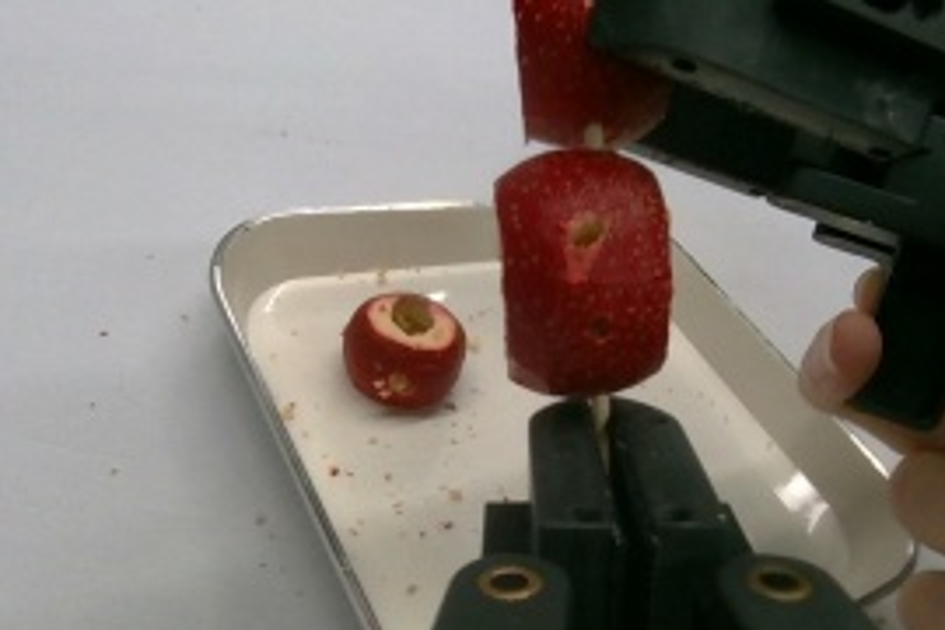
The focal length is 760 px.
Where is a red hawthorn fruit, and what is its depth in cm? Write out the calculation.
Pixel: (582, 211)
Opposite edges: (577, 153), (595, 394)
Apparent size = √((595 - 577)² + (394 - 153)²) = 242 px
Real size ≈ 2.8 cm
Depth = focal length × real size / apparent size = 760 × 2.8 / 242 = 8.8 cm
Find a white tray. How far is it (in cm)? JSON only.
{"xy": [400, 474], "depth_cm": 17.2}
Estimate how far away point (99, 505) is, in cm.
14.7
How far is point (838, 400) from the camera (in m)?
0.14
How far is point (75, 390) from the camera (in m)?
0.16
